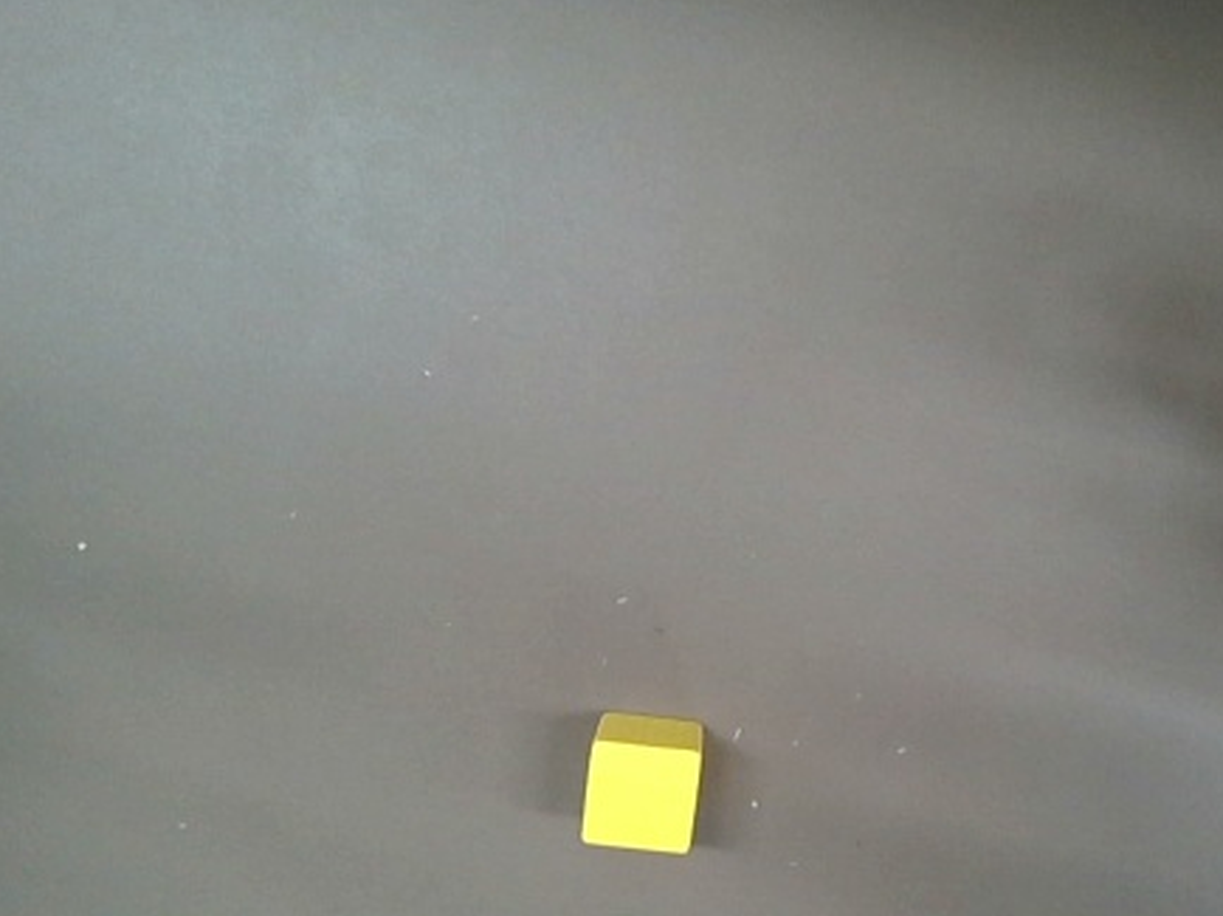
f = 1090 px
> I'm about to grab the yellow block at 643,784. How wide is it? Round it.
I'd say 5 centimetres.
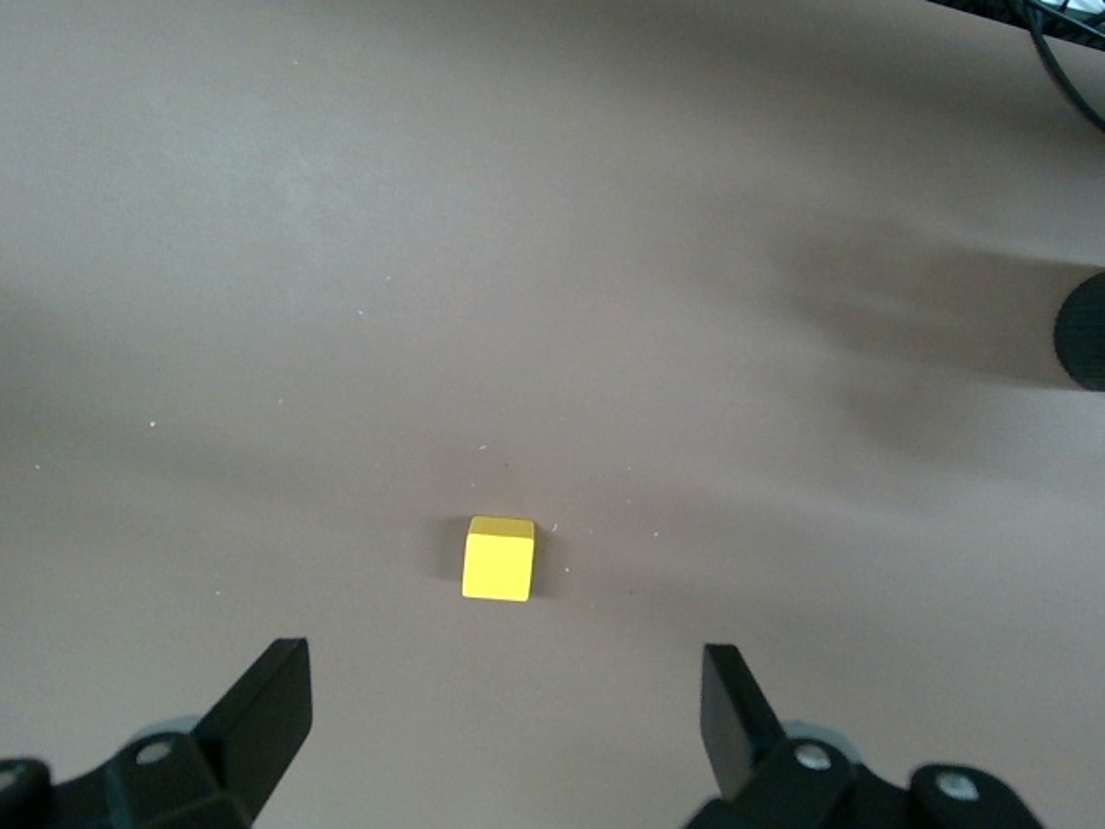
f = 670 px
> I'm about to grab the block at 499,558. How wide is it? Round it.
I'd say 5 centimetres.
